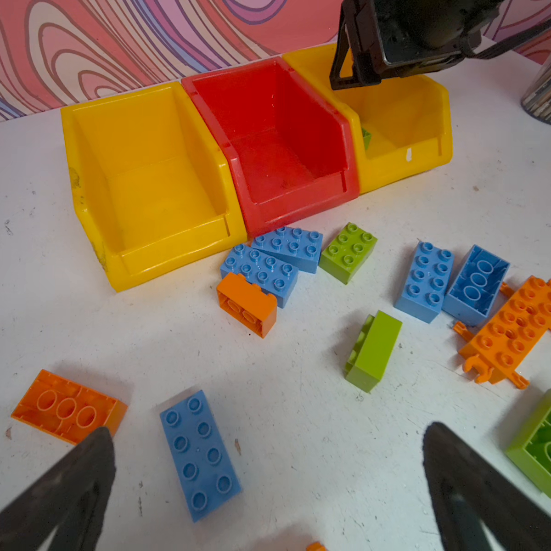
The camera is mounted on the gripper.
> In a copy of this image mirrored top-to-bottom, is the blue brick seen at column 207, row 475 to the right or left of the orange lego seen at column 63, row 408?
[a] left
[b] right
b
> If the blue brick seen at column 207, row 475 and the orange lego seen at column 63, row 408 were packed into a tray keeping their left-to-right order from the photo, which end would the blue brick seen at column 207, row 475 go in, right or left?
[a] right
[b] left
a
